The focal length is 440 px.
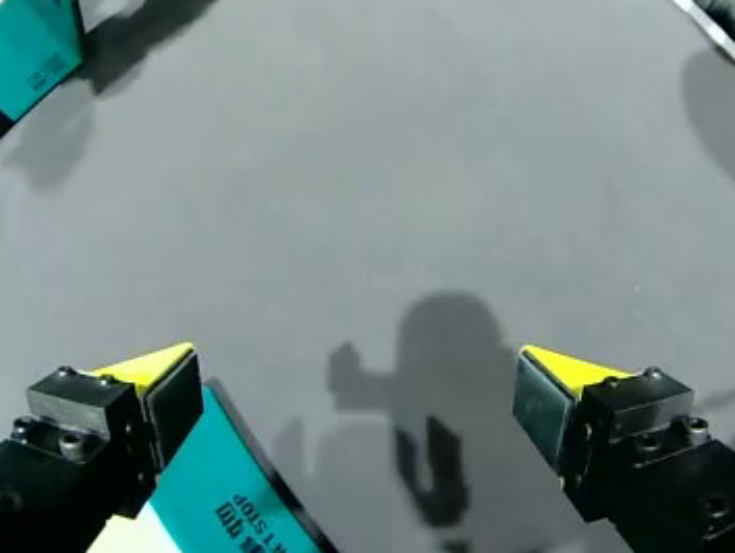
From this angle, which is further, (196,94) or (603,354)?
(196,94)

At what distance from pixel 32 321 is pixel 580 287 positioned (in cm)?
49.0

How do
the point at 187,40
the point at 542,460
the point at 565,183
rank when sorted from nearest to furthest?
1. the point at 542,460
2. the point at 565,183
3. the point at 187,40

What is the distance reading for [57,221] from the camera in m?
0.358

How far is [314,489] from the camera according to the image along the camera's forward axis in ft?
0.967

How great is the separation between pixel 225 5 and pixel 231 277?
298mm

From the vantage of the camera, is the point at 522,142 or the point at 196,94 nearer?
the point at 522,142

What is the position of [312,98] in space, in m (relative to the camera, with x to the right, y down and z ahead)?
(-0.048, -0.151, 0.353)

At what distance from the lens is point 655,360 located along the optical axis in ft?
0.934

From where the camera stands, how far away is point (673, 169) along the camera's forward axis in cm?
30.9

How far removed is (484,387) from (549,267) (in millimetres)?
100

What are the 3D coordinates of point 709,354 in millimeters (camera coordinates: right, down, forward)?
(276, 79, 279)

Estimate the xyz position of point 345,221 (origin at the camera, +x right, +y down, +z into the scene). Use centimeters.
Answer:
(-1.6, -4.1, 32.9)

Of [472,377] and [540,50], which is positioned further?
[540,50]

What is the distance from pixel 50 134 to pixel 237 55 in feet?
0.790

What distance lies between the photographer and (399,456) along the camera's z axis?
294 mm

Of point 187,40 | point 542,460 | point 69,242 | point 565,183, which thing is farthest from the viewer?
point 187,40

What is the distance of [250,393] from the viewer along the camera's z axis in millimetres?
312

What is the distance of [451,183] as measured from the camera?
0.327m

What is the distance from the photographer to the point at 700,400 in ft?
0.894

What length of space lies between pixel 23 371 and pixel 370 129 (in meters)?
0.410

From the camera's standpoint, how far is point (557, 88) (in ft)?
1.094

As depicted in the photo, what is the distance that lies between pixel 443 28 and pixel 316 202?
20.5 centimetres
